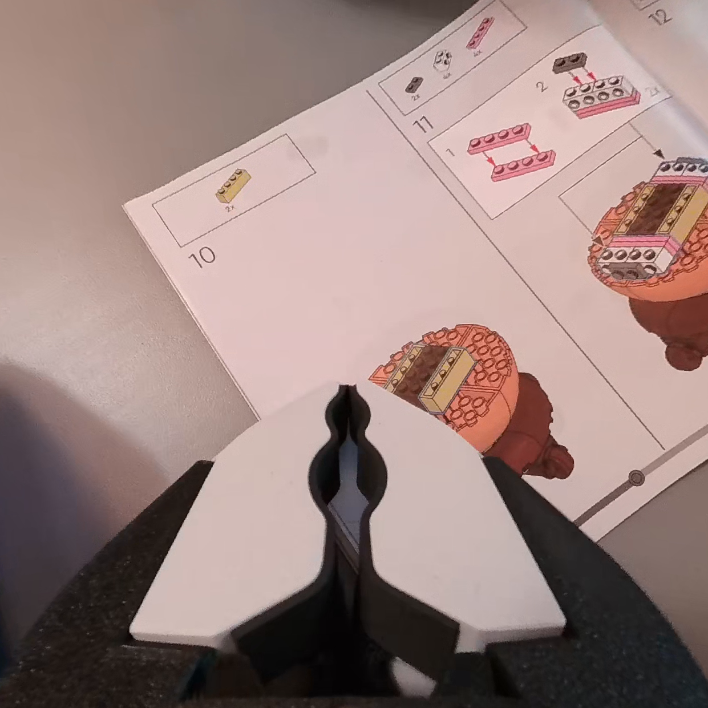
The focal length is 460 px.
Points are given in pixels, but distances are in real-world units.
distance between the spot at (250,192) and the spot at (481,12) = 0.115m.
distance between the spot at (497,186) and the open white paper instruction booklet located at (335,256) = 0.063m.
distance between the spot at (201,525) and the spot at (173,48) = 0.186m.
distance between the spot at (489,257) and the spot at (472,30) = 0.093m.
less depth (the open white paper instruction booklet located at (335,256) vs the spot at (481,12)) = The open white paper instruction booklet located at (335,256).
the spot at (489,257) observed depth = 0.165m.
